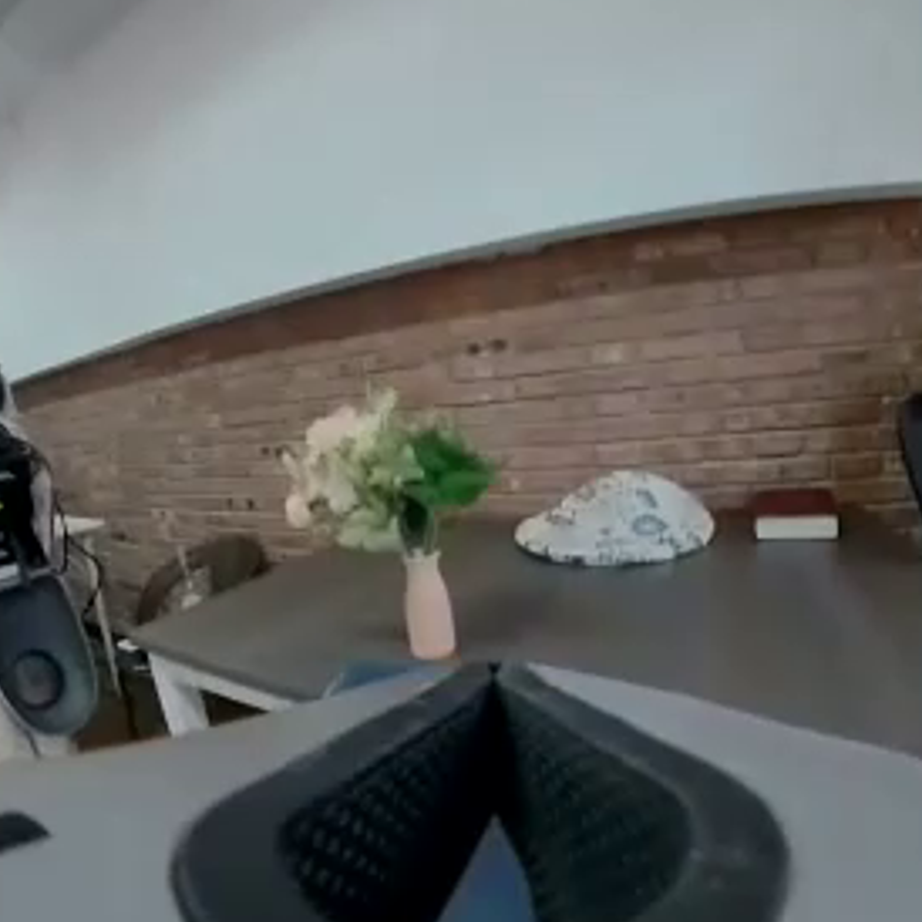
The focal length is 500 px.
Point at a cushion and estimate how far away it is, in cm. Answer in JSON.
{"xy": [617, 516], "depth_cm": 110.3}
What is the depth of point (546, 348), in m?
1.241
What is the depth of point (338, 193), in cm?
127.0
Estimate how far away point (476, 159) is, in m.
1.122
